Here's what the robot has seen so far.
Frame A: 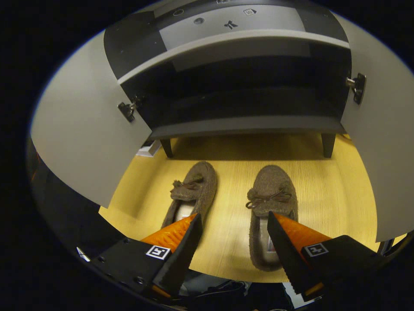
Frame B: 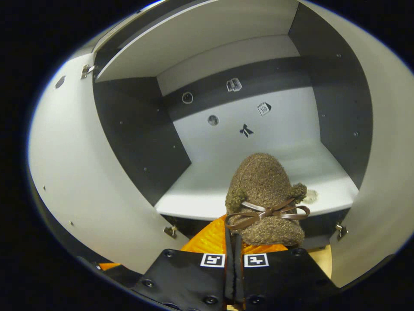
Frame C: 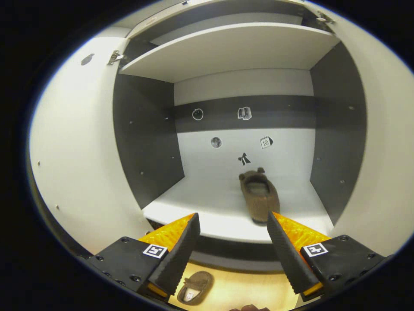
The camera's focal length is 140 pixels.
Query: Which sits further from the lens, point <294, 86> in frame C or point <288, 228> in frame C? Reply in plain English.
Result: That's point <294, 86> in frame C.
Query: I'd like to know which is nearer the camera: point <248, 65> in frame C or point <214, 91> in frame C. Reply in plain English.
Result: Point <248, 65> in frame C is nearer.
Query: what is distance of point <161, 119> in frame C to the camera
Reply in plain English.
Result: The depth is 18.0 inches.
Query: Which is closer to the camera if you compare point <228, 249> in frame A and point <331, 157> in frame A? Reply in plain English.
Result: Point <228, 249> in frame A is in front.
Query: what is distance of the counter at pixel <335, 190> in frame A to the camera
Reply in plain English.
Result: The depth is 7.8 inches.
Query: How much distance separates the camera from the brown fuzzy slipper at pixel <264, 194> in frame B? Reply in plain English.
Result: Depth: 4.5 inches.
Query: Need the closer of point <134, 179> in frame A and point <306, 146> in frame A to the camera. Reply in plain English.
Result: Point <306, 146> in frame A, by the look of it.
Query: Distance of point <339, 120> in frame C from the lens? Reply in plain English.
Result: 7.0 inches from the camera.
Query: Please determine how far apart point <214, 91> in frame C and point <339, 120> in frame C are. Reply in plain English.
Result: The distance is about 15.7 inches.
